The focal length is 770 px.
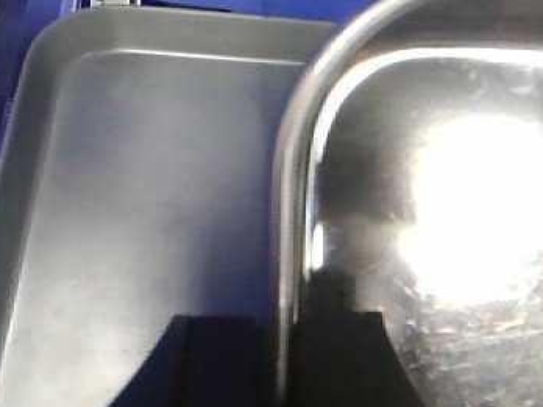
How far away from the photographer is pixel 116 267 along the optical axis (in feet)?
0.838

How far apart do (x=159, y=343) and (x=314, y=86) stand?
6.6 centimetres

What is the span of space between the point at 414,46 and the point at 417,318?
0.198 feet

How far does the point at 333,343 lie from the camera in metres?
0.102

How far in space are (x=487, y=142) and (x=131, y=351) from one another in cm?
12.6

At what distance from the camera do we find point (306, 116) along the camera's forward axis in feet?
0.496

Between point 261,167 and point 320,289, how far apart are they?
0.132 meters

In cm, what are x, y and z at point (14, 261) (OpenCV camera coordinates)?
(-8.0, 1.8, 24.3)

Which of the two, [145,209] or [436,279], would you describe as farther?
[145,209]

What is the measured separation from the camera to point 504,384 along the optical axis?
7.01 inches

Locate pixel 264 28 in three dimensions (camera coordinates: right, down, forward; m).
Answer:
(-0.003, -0.070, 0.305)

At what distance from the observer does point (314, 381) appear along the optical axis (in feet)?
0.312

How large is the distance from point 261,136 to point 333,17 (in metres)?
0.059

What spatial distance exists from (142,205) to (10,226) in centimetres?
4.6

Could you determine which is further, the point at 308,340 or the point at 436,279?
the point at 436,279

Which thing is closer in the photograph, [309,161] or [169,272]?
[309,161]

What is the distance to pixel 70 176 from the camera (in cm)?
26.8

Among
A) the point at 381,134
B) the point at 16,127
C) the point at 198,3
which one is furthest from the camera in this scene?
the point at 198,3

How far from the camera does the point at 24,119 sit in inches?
10.16

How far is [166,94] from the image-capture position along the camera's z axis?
0.296 meters

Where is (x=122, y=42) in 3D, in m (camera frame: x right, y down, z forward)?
(-0.059, -0.063, 0.299)

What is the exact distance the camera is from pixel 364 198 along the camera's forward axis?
0.560 ft

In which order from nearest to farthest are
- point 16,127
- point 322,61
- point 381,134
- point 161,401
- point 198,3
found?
point 161,401, point 322,61, point 381,134, point 16,127, point 198,3
